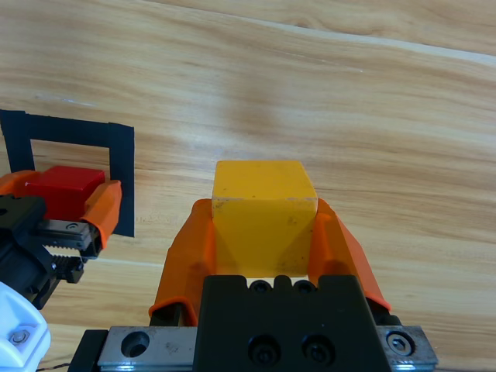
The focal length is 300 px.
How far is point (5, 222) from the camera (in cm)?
15.5
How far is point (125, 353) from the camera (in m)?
0.075
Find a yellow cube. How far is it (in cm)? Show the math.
Pixel: (264, 201)
Opposite edges: (213, 218), (314, 218)
Apparent size = 314 - 213 = 101 px
Actual size: about 4.2 cm
Distance = focal length * actual size / apparent size = 300 * 4.2 / 101 = 12.5 cm
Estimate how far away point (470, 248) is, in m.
0.293
